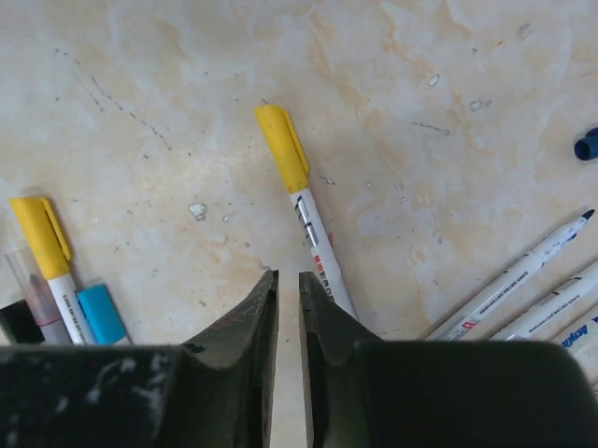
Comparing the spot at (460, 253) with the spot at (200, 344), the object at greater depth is the spot at (460, 253).
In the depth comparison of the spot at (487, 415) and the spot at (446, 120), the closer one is the spot at (487, 415).
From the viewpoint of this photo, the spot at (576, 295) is 7.2 inches away.
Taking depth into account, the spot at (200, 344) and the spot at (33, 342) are 6.2 inches apart.
